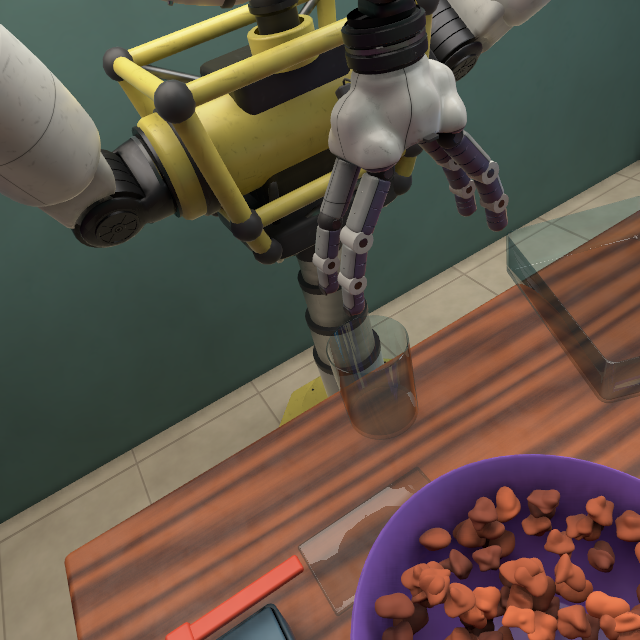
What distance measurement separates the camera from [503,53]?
1.757 meters

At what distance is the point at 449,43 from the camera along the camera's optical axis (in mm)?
1000

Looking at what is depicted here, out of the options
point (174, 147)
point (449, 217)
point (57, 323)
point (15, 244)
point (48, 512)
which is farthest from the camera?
point (449, 217)

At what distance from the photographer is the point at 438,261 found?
2088 millimetres

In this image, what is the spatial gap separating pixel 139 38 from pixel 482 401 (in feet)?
3.630

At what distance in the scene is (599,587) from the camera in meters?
0.499

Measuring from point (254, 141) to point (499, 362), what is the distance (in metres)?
0.502

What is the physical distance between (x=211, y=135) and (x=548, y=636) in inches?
29.68

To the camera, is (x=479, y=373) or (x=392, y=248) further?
(x=392, y=248)

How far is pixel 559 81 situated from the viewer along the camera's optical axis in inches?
76.22

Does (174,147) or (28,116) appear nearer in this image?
(28,116)

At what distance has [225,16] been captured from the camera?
982mm

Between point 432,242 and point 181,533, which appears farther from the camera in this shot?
point 432,242

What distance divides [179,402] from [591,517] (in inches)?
59.93

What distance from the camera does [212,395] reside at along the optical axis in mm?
1865

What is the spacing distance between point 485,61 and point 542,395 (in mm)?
1411

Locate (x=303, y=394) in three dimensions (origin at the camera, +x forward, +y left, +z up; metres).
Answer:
(1.753, 0.053, -0.239)

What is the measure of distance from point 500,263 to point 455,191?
56.35 inches

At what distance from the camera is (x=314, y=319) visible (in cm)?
126.8

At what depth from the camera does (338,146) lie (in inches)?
23.35

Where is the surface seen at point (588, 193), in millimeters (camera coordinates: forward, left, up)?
(2295, -1130, 532)

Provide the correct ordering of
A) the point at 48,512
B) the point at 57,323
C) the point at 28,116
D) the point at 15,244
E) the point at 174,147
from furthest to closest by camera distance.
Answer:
the point at 48,512 > the point at 57,323 > the point at 15,244 > the point at 174,147 > the point at 28,116

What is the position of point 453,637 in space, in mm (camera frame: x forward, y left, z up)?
(433, -106, -252)
